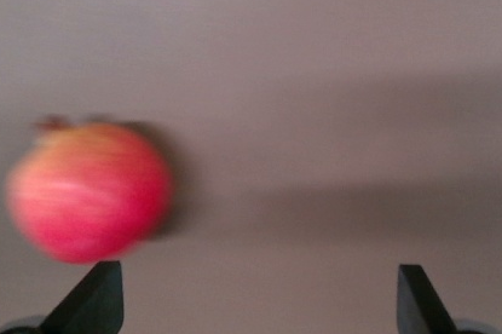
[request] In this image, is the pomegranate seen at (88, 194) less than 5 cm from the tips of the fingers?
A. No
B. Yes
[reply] A.
